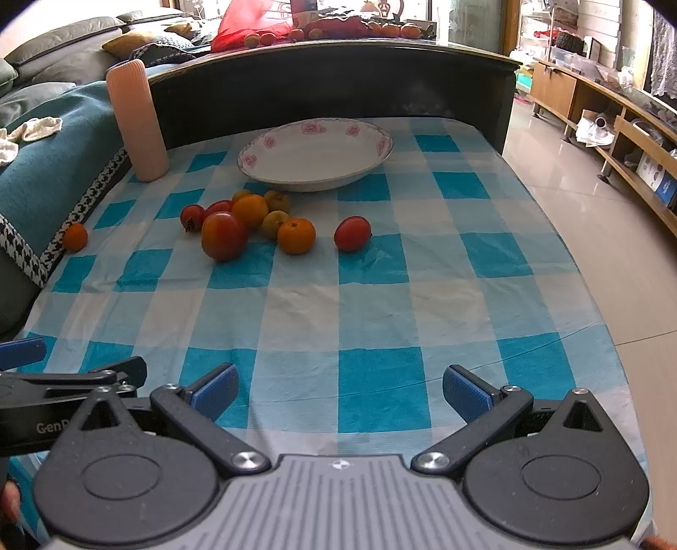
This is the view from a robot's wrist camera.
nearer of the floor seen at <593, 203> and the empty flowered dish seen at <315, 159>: The empty flowered dish
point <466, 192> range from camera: 31.5 cm
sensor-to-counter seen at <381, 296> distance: 23.4 cm
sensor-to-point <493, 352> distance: 19.5 cm
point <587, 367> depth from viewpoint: 17.4 cm
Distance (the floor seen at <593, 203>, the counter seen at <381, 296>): 111.0 cm
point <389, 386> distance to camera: 18.8 cm
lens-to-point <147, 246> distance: 29.1 cm
